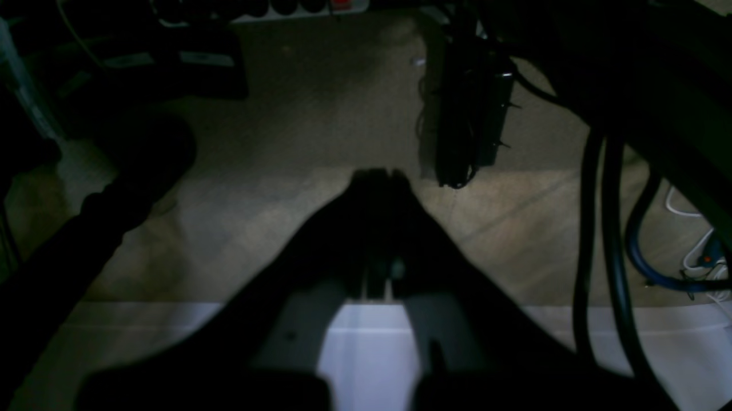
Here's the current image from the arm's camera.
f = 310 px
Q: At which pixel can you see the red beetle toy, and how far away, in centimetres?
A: not in the image
